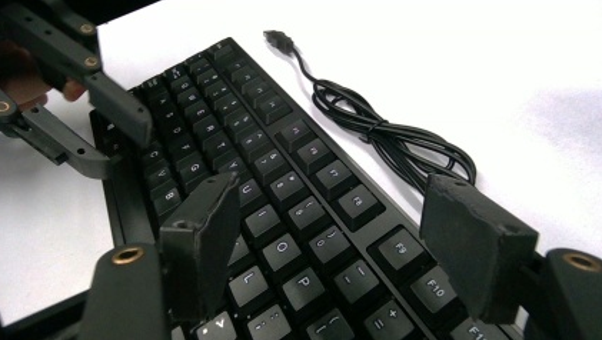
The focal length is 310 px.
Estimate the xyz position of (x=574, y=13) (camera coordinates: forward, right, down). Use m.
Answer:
(0.229, 0.202, -0.116)

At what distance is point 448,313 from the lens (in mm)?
110

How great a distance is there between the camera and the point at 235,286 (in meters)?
0.131

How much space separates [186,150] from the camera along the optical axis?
0.187 meters

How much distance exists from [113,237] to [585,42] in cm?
32.1

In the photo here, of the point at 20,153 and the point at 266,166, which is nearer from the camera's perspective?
the point at 266,166

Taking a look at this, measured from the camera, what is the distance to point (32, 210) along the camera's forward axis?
0.207 meters

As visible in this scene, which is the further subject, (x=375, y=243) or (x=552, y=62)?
(x=552, y=62)

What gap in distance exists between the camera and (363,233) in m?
0.136

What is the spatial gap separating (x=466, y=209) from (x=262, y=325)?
87 mm

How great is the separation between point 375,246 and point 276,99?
0.365 feet

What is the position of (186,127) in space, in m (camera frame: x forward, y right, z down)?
(0.204, -0.075, -0.028)

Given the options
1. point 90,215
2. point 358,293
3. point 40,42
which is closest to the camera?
point 358,293

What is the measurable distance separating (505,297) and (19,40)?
23.7cm

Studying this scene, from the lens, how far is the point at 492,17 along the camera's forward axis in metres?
0.242

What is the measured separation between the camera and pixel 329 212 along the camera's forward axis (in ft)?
0.478

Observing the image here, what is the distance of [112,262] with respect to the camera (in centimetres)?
6.0

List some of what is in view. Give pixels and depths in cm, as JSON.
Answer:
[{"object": "USB plug", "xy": [278, 39], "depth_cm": 26.3}]
